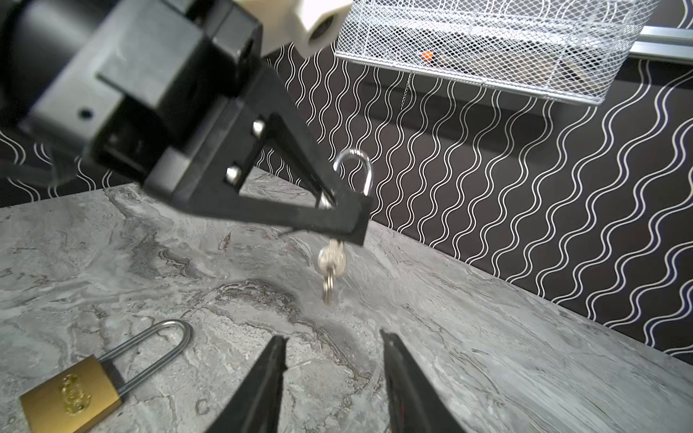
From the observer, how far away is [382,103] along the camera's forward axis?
0.56 meters

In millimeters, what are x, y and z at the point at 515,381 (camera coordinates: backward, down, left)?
(-301, 200, -227)

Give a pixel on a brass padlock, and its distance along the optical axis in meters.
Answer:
(71, 393), 0.198 meters

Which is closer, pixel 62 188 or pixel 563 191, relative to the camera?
pixel 563 191

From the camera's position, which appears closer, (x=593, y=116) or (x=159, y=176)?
(x=159, y=176)

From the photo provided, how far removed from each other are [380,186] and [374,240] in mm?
154

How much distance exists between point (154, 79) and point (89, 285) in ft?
1.20

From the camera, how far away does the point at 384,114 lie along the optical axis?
0.57 metres

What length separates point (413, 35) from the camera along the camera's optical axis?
1.249ft

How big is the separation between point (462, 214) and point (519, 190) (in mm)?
109

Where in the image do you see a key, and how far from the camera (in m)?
[330, 258], 0.132 m

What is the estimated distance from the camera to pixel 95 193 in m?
0.47

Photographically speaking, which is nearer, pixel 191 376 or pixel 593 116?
pixel 191 376

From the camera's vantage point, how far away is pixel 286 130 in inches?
4.33

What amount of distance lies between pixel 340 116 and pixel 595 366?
2.054 feet

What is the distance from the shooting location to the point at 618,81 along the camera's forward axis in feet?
1.24

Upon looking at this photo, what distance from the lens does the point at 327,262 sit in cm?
13.2

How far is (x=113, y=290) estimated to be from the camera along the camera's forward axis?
0.980 ft

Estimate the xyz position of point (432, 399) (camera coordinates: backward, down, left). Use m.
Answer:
(-0.063, 0.046, -0.026)
